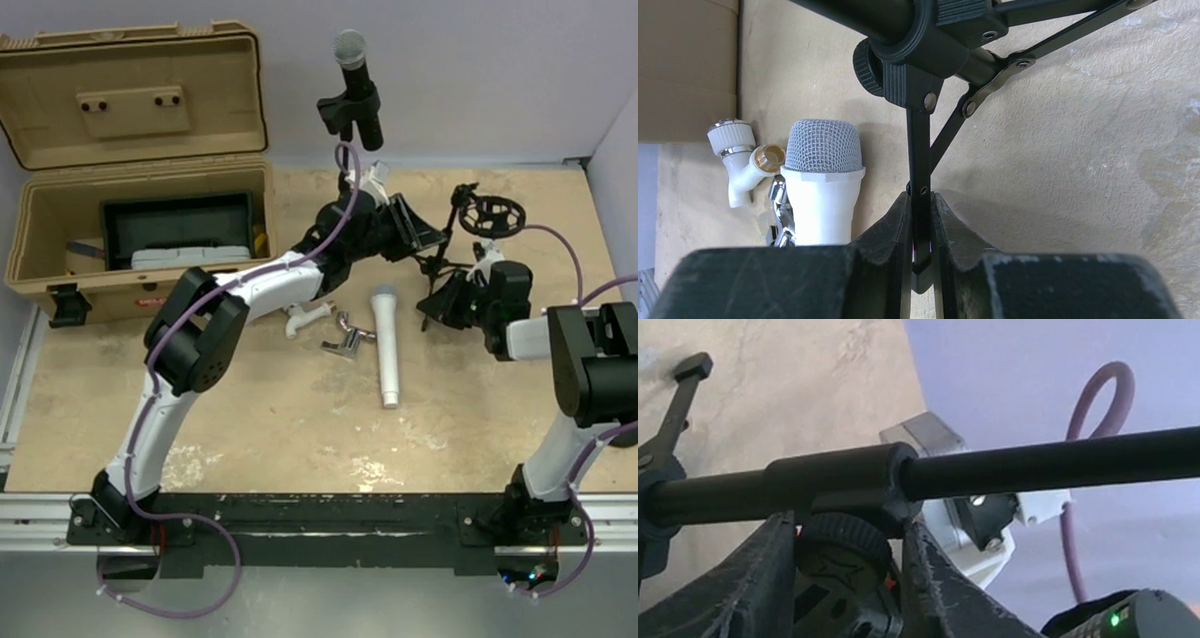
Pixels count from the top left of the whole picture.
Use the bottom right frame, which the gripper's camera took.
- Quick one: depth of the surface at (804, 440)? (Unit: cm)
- Around 38.1 centimetres.
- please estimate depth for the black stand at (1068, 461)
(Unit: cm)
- Around 13.2 centimetres.
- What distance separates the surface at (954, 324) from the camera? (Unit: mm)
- Around 541 millimetres.
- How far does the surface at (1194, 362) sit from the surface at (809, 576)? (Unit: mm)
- Around 438 millimetres.
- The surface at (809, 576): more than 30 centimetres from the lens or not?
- No.
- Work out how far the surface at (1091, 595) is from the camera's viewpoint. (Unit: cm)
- Around 60.2 centimetres.
